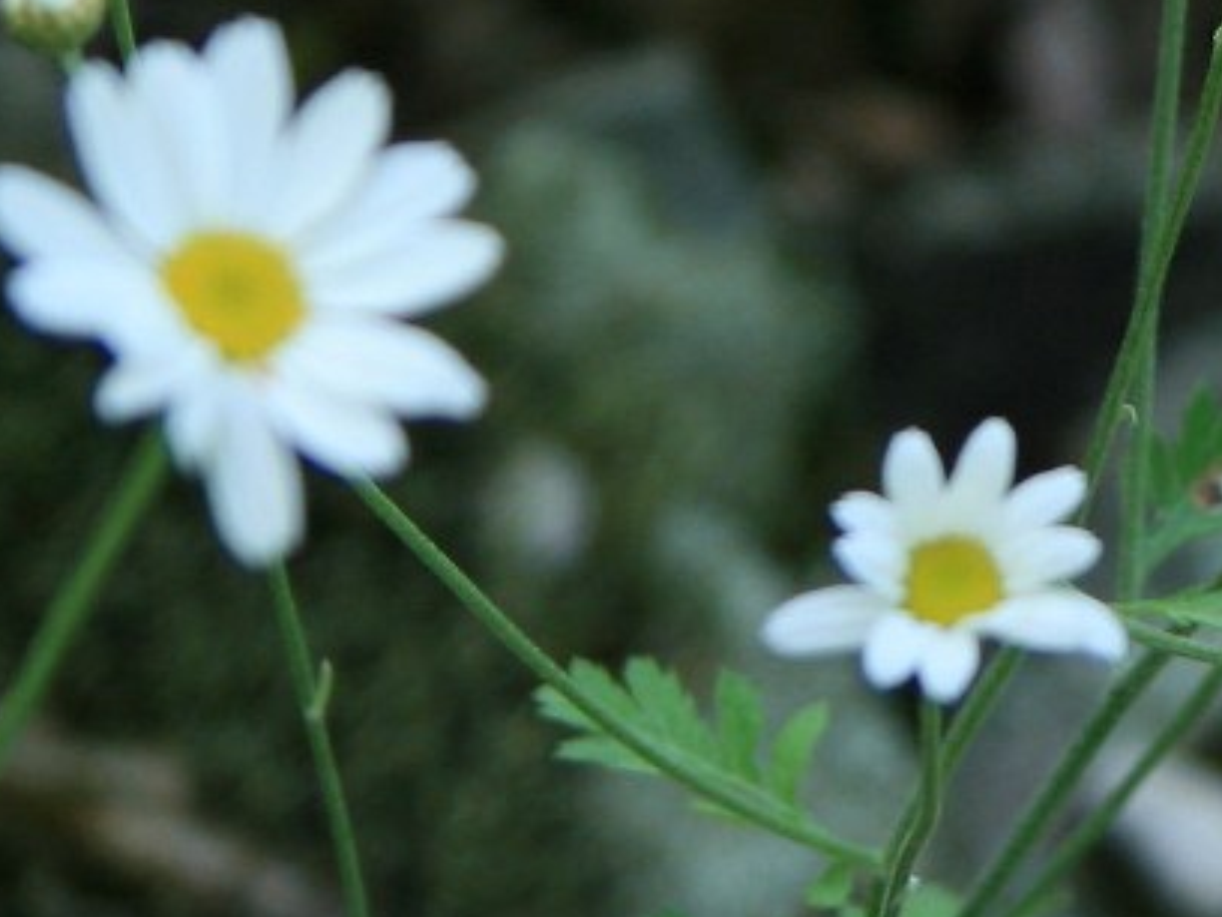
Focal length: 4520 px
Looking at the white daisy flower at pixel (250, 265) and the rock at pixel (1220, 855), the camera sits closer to the white daisy flower.
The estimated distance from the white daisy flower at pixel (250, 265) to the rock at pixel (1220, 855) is 255 mm.
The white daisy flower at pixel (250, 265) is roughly 31 mm across.
